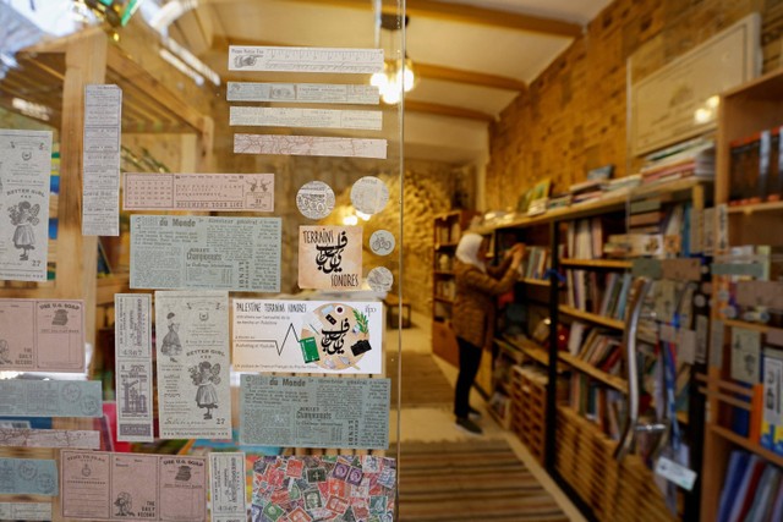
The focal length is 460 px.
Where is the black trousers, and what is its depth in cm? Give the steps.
Location: (465, 375)
Opposite edges: (460, 416), (470, 344)
Size in the image = √((470 − 460)² + (416 − 344)²) = 73 px
Actual size ≈ 62.9 cm
Depth = focal length × actual size ÷ size in the image = 460 × 62.9 ÷ 73 = 396.4 cm
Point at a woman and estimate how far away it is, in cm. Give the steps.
Location: (476, 313)
Opposite edges: (461, 428), (486, 240)
Size in the image = √((486 − 461)² + (428 − 240)²) = 190 px
Actual size ≈ 163.1 cm
Depth = focal length × actual size ÷ size in the image = 460 × 163.1 ÷ 190 = 394.9 cm
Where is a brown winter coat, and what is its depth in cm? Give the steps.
Location: (478, 300)
Opposite edges: (467, 341), (488, 267)
Size in the image = √((488 − 467)² + (341 − 267)²) = 77 px
Actual size ≈ 66.3 cm
Depth = focal length × actual size ÷ size in the image = 460 × 66.3 ÷ 77 = 396.1 cm
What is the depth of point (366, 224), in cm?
128.7
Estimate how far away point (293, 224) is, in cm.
128.8
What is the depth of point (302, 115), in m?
1.292
